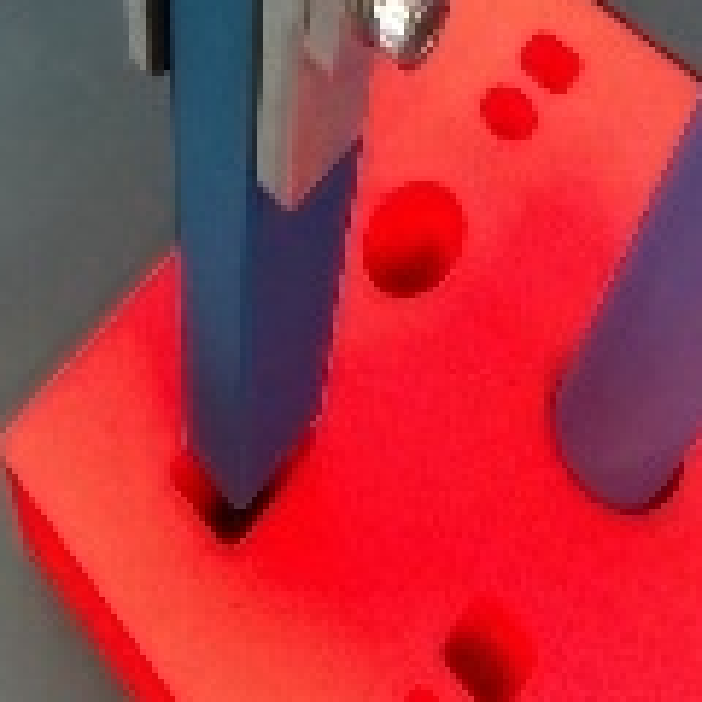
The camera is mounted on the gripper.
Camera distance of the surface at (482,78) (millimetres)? It's 312 mm away.
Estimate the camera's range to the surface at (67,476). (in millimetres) Maybe 234 mm.
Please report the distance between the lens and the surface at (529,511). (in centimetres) I'd say 25.2 cm.
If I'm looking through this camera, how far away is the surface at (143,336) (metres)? I'd say 0.254 m.
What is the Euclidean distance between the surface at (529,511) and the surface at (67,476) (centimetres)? approx 12.1 cm
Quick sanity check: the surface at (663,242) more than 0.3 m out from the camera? no
